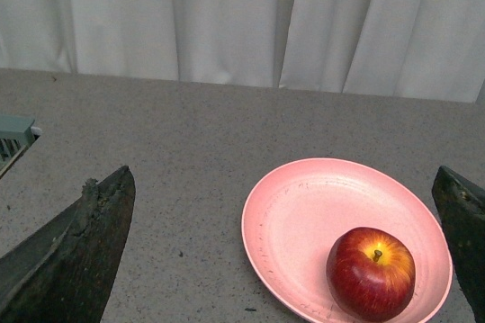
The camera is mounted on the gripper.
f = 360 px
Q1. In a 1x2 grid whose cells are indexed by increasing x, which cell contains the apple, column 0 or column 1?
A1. column 1

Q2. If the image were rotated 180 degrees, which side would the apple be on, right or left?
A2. left

